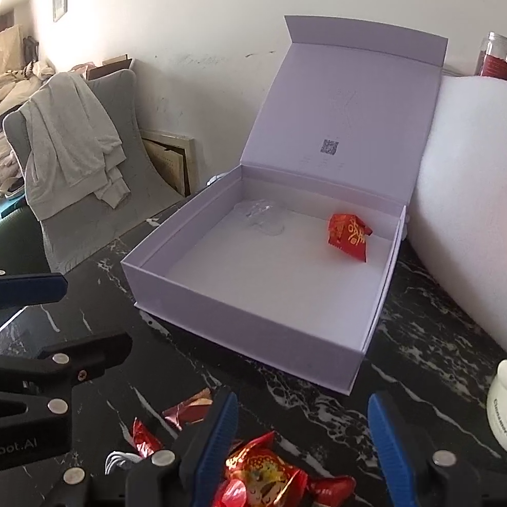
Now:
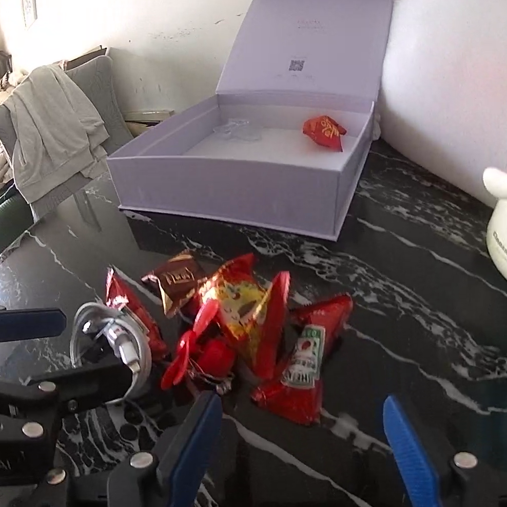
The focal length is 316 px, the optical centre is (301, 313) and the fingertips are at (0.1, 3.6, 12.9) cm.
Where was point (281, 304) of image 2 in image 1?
[298, 492]
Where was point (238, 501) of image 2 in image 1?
out of view
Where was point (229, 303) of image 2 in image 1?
[253, 484]
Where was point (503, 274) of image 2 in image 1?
[494, 434]
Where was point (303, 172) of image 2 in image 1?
[326, 344]
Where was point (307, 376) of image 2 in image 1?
out of view
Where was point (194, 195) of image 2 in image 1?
[215, 326]
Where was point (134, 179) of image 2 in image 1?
[151, 291]
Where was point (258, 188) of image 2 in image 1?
[281, 344]
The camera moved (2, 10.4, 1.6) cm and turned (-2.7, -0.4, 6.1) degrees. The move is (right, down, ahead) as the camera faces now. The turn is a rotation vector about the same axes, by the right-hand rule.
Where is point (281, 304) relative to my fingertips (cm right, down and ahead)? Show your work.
In image 1: (298, 492)
Lens distortion: too large to triangulate
Estimated depth ≈ 15.4 cm
Right of the camera = (x − centre x) × depth ÷ focal length = (281 − 301) × 15.4 ÷ 316 = -1.0 cm
Down from the camera = (y − centre y) × depth ÷ focal length = (304 − 313) × 15.4 ÷ 316 = -0.4 cm
From the fingertips = (right, down, depth) − fingertips = (-1.0, -0.4, 15.4) − (0.1, 3.6, 12.9) = (-1.1, -4.0, 2.5) cm
Would closing now pinch that exact spot? no
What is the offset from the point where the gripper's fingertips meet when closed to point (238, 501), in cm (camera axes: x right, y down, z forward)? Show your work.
In image 1: out of view, so can't triangulate
Estimated depth ≈ 12.7 cm
Right of the camera ≈ -3.0 cm
Down from the camera ≈ 8.8 cm
From the fingertips = (right, down, depth) − fingertips = (-3.0, 8.8, 12.7) − (0.1, 3.6, 12.9) = (-3.1, 5.2, -0.2) cm
Would closing now pinch that exact spot? no
